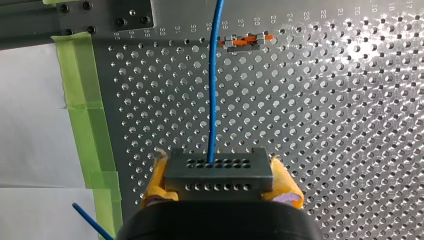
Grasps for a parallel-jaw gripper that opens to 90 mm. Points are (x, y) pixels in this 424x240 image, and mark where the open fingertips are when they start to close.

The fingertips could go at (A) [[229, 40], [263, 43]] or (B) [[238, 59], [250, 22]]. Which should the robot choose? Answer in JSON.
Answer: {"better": "B", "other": "too_narrow"}

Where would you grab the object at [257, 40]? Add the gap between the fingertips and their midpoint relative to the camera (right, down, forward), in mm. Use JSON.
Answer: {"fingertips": [[244, 23], [248, 59]], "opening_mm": 29, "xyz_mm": [28, -73, 254]}

